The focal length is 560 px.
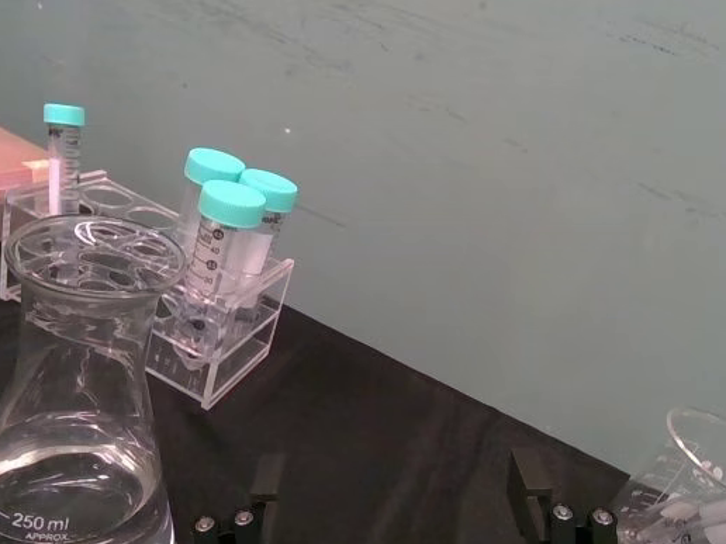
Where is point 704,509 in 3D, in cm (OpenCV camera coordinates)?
(17.1, 11.9, 27.7)

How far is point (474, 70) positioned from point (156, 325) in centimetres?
44.2

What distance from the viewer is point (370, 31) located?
2.029 feet

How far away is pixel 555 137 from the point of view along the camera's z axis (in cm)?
59.3

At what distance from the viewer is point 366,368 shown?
399 mm

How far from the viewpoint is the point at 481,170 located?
0.63m

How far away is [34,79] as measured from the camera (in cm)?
79.5

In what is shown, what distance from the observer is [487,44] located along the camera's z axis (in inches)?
23.04

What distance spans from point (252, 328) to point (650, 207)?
0.46 meters

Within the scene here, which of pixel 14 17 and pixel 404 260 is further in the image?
pixel 14 17

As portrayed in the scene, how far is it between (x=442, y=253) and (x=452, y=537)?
406 millimetres

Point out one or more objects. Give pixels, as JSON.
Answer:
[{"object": "beaker", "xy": [69, 450]}]

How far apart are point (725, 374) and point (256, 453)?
0.56 metres

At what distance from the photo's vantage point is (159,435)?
0.30m

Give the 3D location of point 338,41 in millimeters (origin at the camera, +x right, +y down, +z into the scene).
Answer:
(-28, -266, 634)

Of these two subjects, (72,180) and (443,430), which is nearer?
(72,180)

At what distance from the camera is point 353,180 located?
2.243 feet
